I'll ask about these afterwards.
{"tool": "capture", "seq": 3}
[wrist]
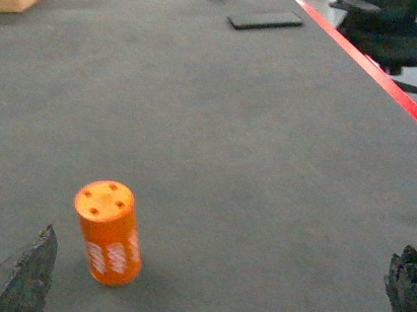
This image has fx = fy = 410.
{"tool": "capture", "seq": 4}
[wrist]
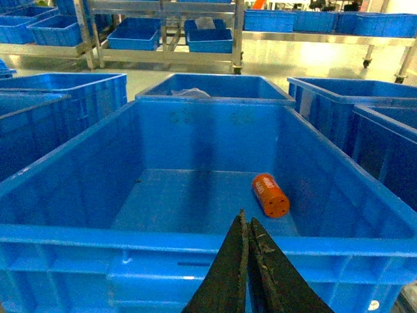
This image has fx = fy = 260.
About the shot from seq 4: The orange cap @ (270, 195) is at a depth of 434 mm.
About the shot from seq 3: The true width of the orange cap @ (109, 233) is 42 mm.
